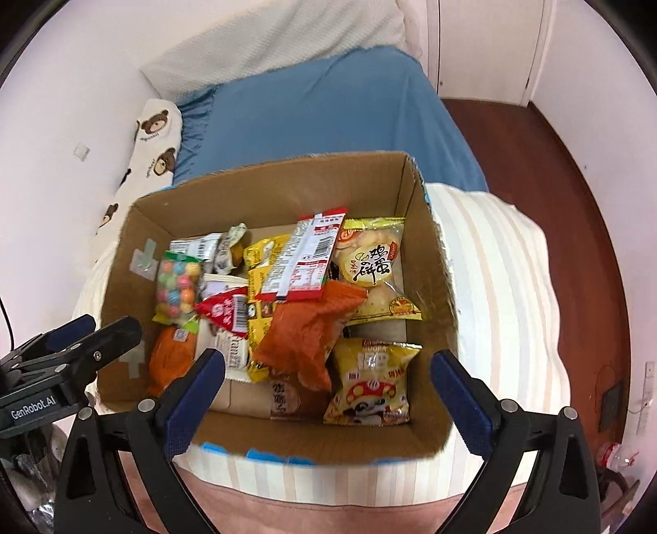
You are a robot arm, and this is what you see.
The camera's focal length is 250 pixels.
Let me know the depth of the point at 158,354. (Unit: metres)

The camera sees the point at 158,354 at a depth of 0.254m.

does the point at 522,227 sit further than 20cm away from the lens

yep

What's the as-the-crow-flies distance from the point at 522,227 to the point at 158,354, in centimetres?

The vector from the point at 522,227 to the point at 158,354 has a length of 56.7cm.

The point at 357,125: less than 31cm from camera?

nope

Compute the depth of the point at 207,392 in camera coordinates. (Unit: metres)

From the lens, the point at 207,392 is about 0.087m away.

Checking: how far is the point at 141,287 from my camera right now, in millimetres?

In this image, the depth of the point at 141,287 is roughly 269mm.

